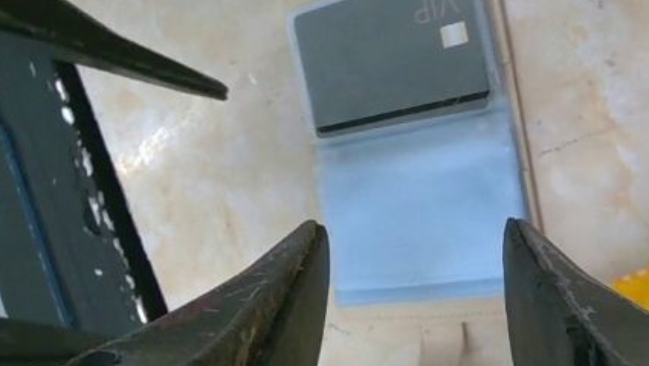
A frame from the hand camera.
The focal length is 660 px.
Prompt: does pixel (225,348) exceed 0.1 metres in distance from the camera
Response: no

Prompt: Is pixel (156,218) set back farther from the camera than pixel (281,104)?
Response: yes

Prompt: So how far away from us is pixel (339,139) in this picture?
Response: about 0.294 metres

Prompt: Distance from camera: which is greater, pixel (272,113) or pixel (35,16)?
Response: pixel (272,113)

Prompt: If I'm looking through this camera, how far away is pixel (361,141)?
Response: about 0.287 metres

Prompt: How far is pixel (281,104) from pixel (339,139)?
Response: about 0.044 metres

